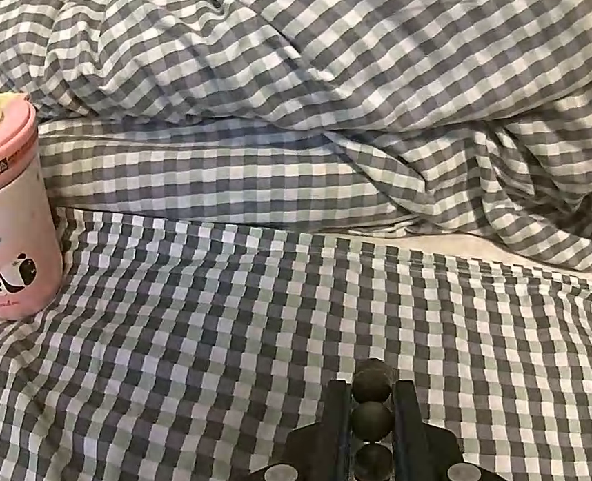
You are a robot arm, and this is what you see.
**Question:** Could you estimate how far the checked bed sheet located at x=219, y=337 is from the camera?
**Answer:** around 9.8 in

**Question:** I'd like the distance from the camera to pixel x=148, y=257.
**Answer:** around 11.9 in

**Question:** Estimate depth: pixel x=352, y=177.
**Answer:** around 12.2 in

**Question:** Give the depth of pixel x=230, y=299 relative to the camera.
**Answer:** around 10.7 in

